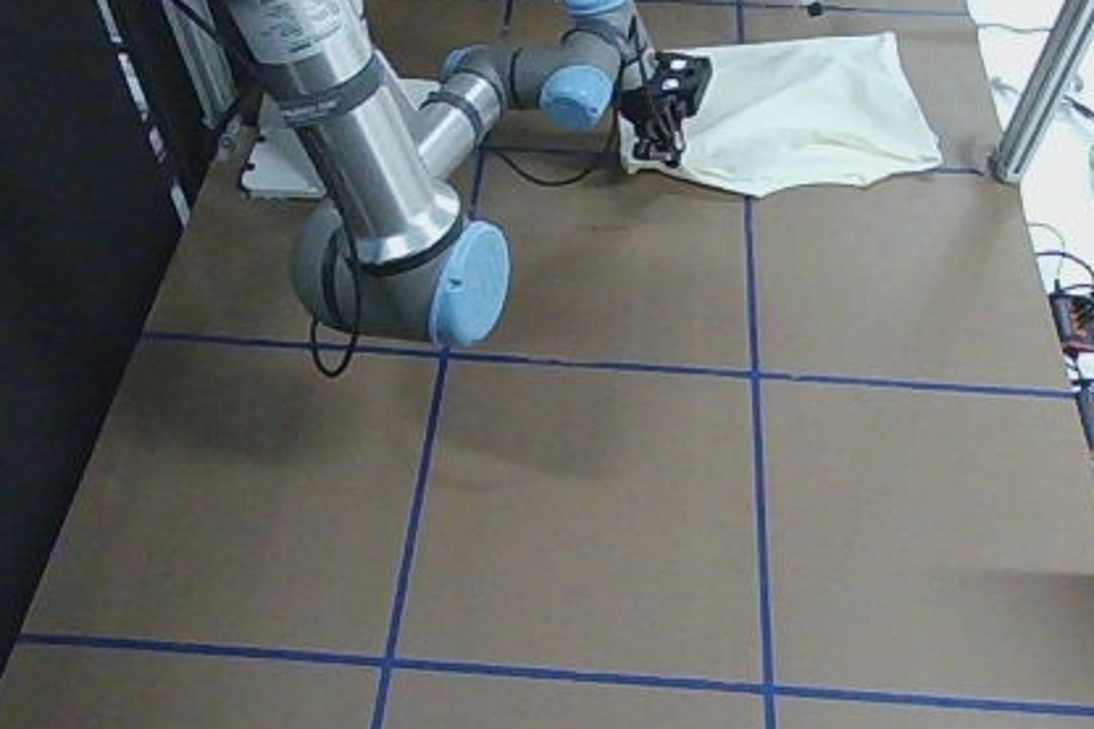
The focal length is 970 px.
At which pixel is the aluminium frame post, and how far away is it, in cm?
(1090, 1), 119.4 cm
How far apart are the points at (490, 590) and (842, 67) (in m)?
1.023
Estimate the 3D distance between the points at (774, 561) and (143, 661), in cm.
68.5
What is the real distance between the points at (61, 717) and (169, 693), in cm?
10.5
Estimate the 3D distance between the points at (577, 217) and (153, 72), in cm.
62.4
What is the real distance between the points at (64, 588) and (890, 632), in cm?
89.5
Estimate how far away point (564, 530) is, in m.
1.108
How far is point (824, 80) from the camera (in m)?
1.525
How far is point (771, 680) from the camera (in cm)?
100.8
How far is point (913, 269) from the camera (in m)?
1.343
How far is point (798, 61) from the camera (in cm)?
157.4
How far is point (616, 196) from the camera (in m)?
1.417
